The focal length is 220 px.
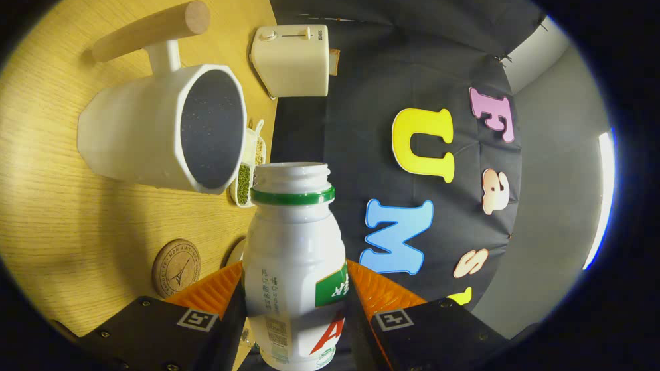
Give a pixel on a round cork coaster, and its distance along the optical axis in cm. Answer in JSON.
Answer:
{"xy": [176, 267], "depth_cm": 18.4}

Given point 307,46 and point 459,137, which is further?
point 459,137

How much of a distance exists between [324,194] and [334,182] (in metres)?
0.670

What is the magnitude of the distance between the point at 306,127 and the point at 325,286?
740 millimetres

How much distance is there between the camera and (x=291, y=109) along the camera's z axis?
0.761 m

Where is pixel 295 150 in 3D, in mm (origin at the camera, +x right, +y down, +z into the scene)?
(-122, -143, 755)

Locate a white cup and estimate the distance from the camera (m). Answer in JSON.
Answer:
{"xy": [167, 128], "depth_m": 0.068}

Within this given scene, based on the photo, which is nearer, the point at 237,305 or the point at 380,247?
the point at 237,305

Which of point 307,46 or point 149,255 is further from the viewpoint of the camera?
point 307,46

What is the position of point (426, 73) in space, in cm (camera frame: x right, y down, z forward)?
(49.4, -60.7, 84.9)

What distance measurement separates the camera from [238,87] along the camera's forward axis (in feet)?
0.392

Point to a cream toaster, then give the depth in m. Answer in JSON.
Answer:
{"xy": [292, 59], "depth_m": 0.385}

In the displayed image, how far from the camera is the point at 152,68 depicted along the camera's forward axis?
0.071m

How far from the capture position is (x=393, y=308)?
8.4cm

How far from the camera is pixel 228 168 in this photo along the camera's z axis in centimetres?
13.4

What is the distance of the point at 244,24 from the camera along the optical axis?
1.027 feet

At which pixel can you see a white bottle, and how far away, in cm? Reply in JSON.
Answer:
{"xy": [293, 247], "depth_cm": 9.0}

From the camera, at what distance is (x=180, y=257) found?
7.68 inches

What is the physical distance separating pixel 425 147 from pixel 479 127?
409 millimetres

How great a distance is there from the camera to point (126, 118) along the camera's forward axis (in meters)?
0.069

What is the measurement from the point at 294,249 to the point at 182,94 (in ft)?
0.301

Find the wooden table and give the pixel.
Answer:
[68,194]
